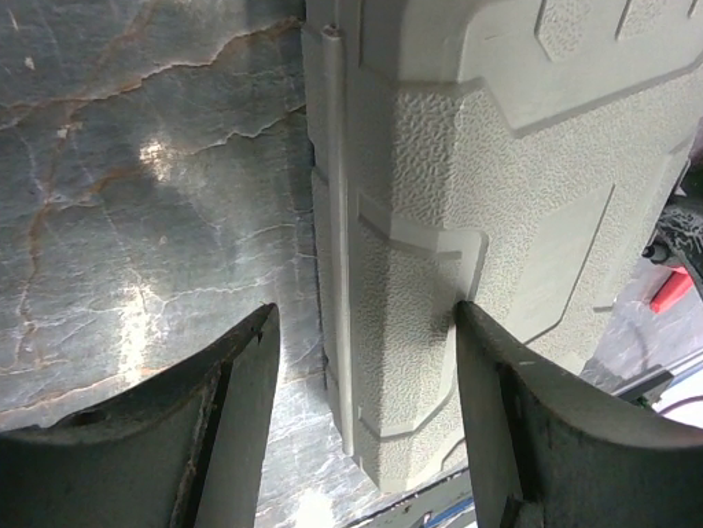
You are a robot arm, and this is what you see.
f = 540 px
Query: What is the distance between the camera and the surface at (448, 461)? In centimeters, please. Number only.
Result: 20.4
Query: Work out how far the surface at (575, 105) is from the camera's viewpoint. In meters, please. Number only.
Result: 0.114
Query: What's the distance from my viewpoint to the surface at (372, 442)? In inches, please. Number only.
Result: 7.0
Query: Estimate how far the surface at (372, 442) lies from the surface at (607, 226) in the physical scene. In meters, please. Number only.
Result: 0.101
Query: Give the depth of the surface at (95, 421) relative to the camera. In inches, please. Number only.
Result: 2.8
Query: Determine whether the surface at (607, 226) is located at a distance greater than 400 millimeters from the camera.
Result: No.
